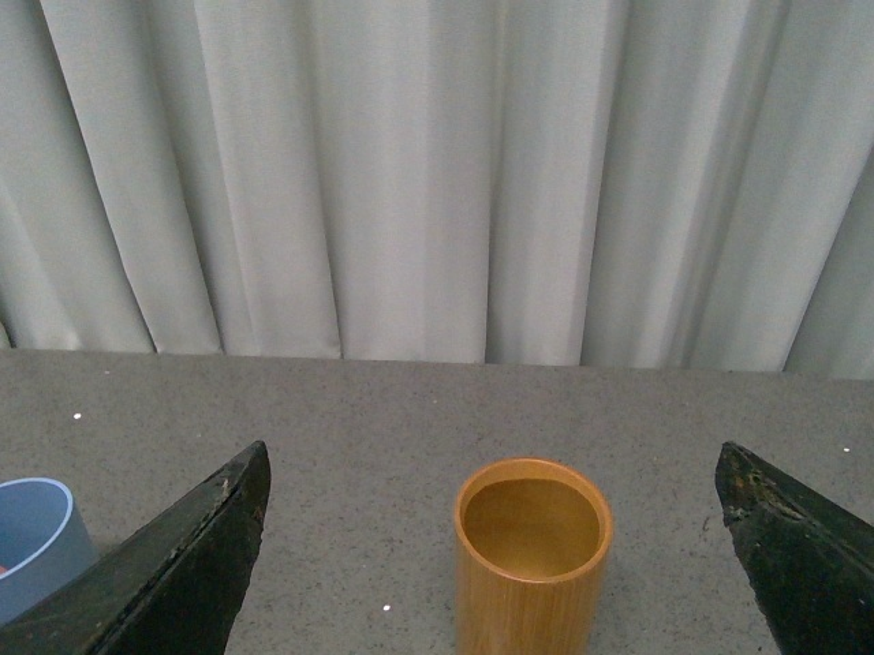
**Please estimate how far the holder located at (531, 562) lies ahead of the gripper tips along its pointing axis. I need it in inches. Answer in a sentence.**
Along the gripper's pointing direction, the holder located at (531, 562) lies ahead of the fingertips by 5.8 in.

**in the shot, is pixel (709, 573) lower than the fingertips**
Yes.

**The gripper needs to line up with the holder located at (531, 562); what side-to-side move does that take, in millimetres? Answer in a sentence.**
Taken left-right from the claw, the holder located at (531, 562) is located 51 mm right.

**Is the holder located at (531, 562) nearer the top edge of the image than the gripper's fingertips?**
No.

